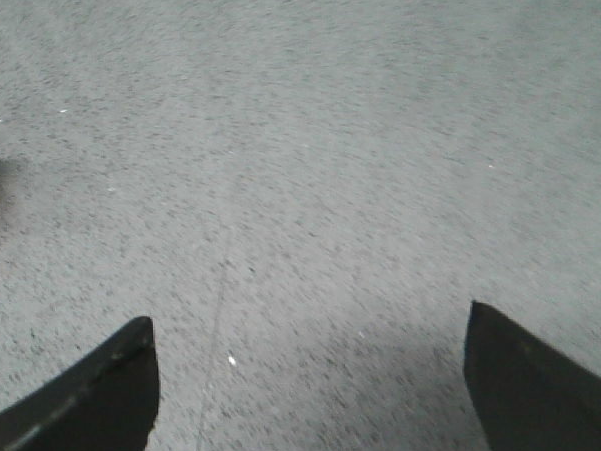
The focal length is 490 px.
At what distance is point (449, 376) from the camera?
1.022ft

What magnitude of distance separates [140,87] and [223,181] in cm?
12.6

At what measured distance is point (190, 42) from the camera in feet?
1.485

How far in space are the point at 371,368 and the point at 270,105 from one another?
0.229 meters

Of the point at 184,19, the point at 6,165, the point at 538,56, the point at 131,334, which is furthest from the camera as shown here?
the point at 184,19

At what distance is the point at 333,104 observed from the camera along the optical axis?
0.416 meters

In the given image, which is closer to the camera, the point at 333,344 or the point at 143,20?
the point at 333,344

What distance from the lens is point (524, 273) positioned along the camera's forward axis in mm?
342

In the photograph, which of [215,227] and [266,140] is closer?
[215,227]

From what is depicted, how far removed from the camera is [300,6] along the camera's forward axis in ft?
1.550

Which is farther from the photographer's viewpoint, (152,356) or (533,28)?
(533,28)

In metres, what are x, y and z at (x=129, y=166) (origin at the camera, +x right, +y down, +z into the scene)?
(-0.135, -0.047, 0.390)

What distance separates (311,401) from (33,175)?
10.74 inches

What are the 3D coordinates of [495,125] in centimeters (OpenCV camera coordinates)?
(15.9, -8.2, 40.1)

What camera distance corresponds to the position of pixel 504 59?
1.427ft

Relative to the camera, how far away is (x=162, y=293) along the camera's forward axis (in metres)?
0.340

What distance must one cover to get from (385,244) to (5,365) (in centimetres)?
26.3

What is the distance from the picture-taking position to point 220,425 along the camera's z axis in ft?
0.988

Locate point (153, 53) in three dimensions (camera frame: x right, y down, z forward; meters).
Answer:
(-0.134, -0.157, 0.447)

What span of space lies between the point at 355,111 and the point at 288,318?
7.31 inches

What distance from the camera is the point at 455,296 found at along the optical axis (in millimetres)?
335

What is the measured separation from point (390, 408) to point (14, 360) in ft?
0.786

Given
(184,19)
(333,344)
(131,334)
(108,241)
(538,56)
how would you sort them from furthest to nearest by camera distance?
(184,19), (538,56), (108,241), (333,344), (131,334)
